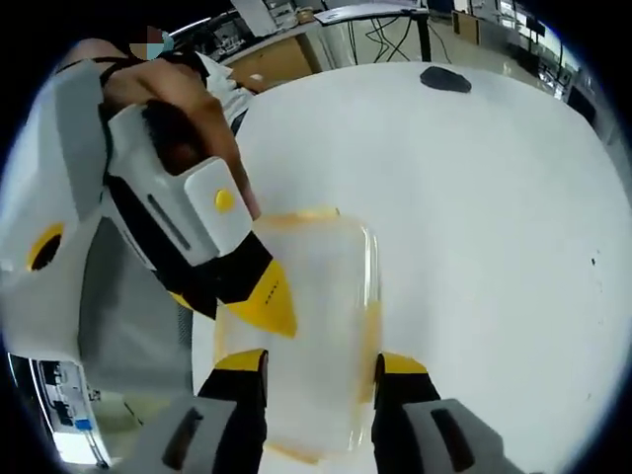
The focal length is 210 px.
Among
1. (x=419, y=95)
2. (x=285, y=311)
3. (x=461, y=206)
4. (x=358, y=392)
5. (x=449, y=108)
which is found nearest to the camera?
(x=285, y=311)

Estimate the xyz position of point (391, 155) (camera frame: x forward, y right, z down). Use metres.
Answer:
(0.226, 0.092, -0.120)

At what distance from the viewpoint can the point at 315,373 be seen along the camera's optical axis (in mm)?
177

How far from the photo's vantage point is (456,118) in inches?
8.38

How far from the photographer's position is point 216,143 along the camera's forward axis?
0.221 ft

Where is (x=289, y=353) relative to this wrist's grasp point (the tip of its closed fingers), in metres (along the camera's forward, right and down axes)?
(0.064, -0.039, 0.046)

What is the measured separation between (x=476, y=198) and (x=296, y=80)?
1.539ft

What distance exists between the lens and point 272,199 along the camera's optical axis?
0.26 meters

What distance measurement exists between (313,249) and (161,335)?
10.33 inches

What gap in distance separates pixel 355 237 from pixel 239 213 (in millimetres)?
155

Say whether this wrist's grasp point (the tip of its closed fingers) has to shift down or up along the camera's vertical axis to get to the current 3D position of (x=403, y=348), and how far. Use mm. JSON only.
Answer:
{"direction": "down", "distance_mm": 31}

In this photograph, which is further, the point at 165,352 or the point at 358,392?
the point at 165,352

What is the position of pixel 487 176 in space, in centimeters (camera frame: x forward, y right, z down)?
(17.7, 20.7, -9.2)

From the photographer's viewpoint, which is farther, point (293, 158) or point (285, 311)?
point (293, 158)

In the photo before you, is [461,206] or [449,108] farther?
[449,108]

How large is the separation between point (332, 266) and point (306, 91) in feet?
1.23

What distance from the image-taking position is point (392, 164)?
222 millimetres

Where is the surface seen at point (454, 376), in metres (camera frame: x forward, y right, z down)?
(0.135, 0.127, 0.115)

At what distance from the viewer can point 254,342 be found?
0.676 feet

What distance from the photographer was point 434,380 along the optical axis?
14.1 cm

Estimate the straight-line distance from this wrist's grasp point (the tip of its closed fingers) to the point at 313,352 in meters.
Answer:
0.07

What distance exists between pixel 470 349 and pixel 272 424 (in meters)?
0.22

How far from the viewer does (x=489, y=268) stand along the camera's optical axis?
15.3 centimetres

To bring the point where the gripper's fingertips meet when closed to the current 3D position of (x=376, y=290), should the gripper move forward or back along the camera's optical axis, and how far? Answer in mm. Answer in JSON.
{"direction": "forward", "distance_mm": 58}

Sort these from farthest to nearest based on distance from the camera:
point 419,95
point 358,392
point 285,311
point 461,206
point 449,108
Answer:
point 419,95, point 449,108, point 461,206, point 358,392, point 285,311

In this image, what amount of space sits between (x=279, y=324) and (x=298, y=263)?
0.393 ft

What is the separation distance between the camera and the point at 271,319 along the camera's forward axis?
9.6cm
